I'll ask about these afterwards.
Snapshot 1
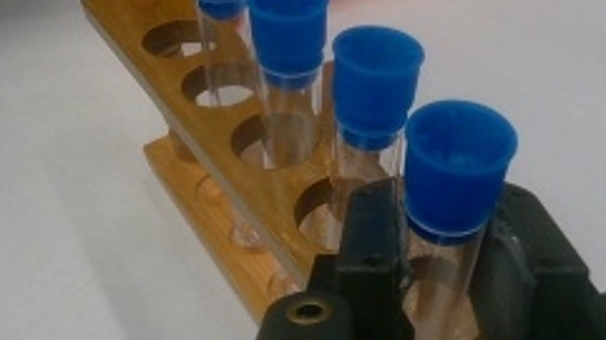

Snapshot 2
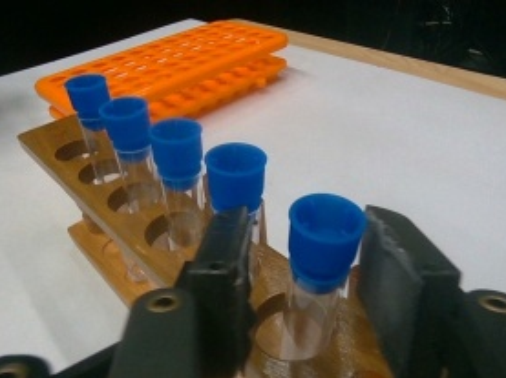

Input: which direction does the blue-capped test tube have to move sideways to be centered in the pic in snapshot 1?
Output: Left.
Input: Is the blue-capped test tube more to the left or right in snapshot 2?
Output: Left.
